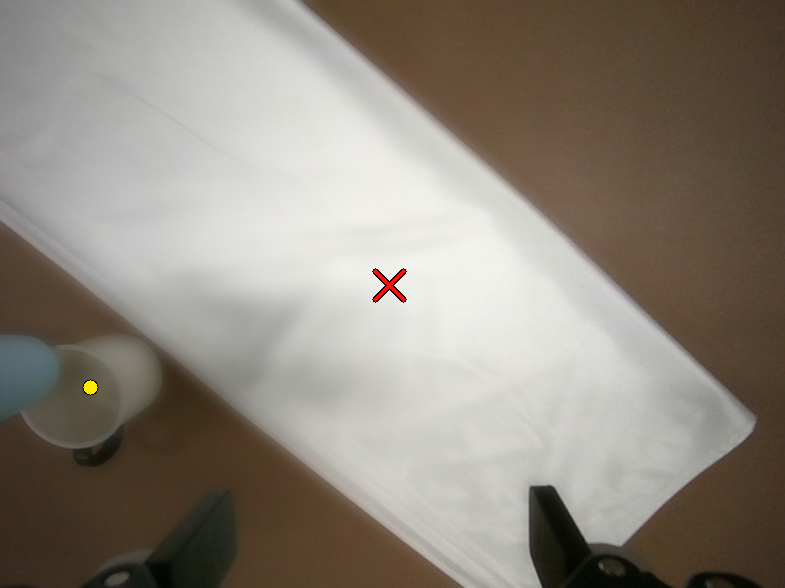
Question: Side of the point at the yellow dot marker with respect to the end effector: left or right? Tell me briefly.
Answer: Confirmed: left.

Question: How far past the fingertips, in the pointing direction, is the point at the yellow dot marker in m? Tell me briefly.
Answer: 0.319 meters from the fingertips.

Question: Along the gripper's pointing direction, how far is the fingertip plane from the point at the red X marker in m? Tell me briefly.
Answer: 0.308 meters ahead.

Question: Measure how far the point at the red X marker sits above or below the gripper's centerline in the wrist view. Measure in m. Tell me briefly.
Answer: You need 0.048 meters up.

